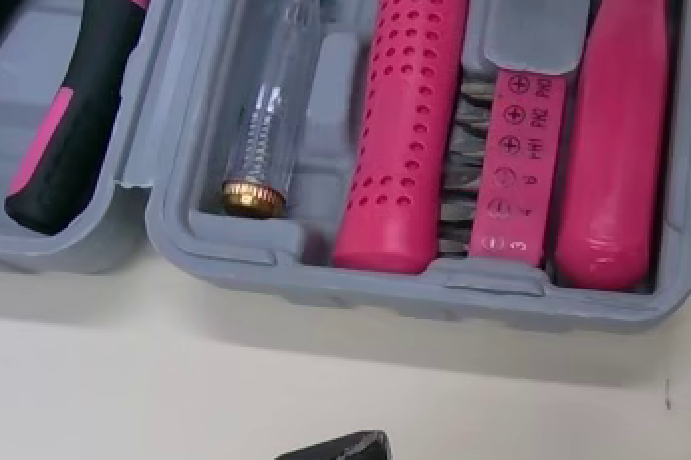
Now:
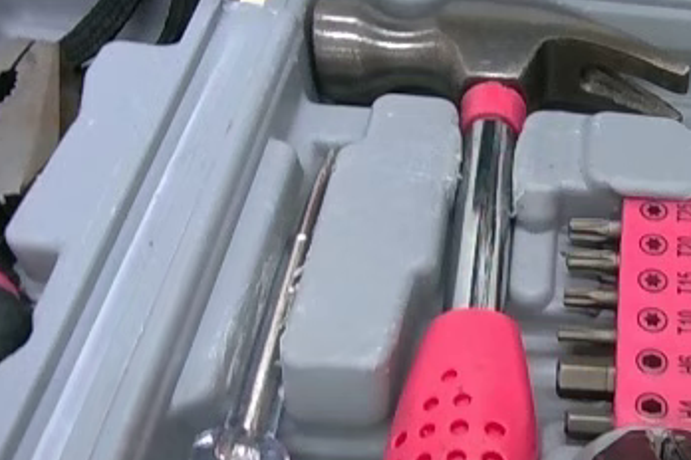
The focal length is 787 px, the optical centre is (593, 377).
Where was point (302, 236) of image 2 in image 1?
out of view
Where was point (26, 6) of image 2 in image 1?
out of view
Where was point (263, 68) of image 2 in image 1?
out of view
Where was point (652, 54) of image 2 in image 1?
out of view
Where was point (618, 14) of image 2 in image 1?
out of view
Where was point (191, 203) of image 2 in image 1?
out of view
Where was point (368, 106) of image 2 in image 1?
out of view
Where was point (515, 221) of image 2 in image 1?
out of view
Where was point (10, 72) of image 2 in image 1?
out of view
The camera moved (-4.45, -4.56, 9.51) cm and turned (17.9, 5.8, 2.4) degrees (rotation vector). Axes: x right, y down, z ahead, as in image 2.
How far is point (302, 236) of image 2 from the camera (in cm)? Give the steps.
In image 1: out of view, so can't triangulate
Depth by eye ≈ 12.5 cm
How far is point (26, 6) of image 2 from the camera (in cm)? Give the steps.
In image 1: out of view, so can't triangulate
Depth by eye ≈ 15.6 cm
